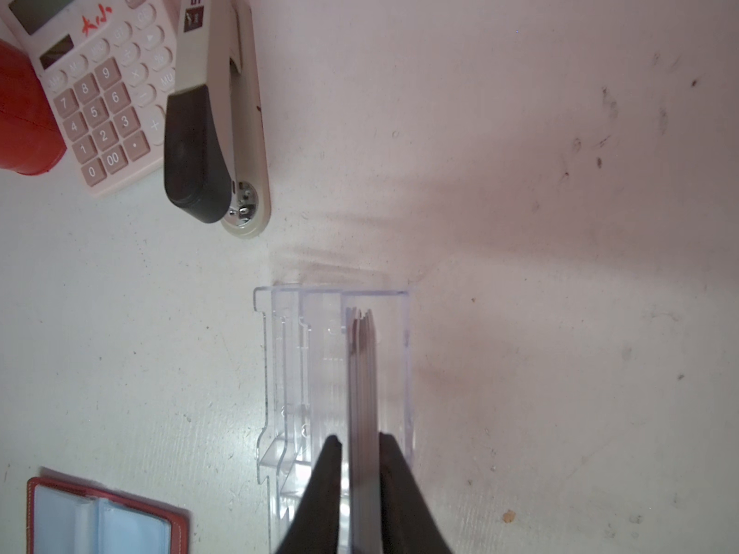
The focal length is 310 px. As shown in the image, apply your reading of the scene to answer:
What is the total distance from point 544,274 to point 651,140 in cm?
8.3

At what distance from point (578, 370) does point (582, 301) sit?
0.116 feet

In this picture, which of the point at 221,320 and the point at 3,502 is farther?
the point at 3,502

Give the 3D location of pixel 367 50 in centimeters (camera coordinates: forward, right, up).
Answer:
(19.9, -0.2, 13.6)

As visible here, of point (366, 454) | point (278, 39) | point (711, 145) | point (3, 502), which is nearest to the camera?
point (366, 454)

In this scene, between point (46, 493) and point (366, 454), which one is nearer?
point (366, 454)

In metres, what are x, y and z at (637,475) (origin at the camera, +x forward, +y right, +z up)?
(0.173, 0.142, -0.099)

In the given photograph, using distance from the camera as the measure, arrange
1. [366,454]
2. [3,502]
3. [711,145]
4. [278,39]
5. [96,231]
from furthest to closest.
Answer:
[3,502] > [96,231] > [278,39] > [711,145] > [366,454]

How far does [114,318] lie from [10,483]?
192 mm

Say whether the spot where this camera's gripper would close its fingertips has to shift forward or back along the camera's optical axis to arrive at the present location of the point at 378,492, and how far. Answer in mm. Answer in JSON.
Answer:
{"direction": "back", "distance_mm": 18}

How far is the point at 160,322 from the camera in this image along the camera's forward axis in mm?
232

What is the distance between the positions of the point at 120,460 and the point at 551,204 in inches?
14.02

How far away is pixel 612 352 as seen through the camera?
0.175 meters

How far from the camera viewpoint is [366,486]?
78mm

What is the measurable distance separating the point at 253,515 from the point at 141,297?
0.574ft

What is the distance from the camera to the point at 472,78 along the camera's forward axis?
7.38 inches

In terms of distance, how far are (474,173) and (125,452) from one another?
0.323m

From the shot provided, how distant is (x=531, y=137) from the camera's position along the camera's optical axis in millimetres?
182

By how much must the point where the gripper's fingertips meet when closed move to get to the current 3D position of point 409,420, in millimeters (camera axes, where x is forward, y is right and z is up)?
(101, 30, -33)

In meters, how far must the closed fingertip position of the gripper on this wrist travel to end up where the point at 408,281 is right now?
0.115

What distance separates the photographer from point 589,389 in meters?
0.177

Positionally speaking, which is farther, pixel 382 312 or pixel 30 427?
pixel 30 427

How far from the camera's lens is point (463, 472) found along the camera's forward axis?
0.190 meters

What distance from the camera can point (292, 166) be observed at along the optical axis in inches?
8.23

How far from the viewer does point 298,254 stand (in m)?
0.209

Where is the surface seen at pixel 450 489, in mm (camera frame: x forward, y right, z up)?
(192, 48, -121)

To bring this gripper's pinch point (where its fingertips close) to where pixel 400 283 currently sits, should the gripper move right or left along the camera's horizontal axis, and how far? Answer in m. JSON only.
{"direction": "right", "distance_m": 0.024}
